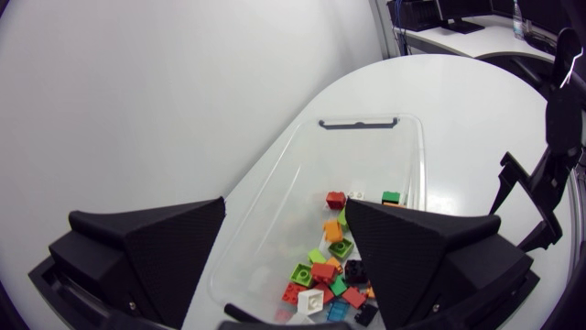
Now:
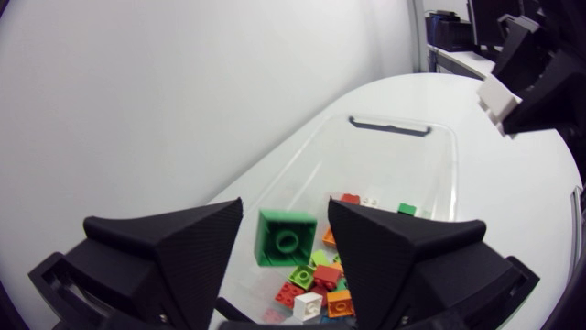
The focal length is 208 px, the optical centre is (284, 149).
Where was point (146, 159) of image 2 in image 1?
[142, 192]
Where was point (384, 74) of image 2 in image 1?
[354, 65]
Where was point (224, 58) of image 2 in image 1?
[196, 82]
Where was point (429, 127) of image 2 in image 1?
[396, 118]
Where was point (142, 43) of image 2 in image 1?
[117, 83]
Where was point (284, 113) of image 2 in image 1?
[262, 123]
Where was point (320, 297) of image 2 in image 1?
[321, 292]
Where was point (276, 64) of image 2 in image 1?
[246, 79]
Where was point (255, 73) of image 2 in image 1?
[227, 91]
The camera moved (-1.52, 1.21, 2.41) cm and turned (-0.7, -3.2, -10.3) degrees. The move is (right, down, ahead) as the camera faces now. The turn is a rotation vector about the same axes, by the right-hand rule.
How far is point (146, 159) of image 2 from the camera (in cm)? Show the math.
Match in image 1: (142, 192)
Lens distortion: too large to triangulate
Estimated depth ≈ 36.6 cm
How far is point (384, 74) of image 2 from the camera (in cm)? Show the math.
Match in image 1: (354, 65)
Lens distortion: too large to triangulate
Estimated depth ≈ 95.9 cm
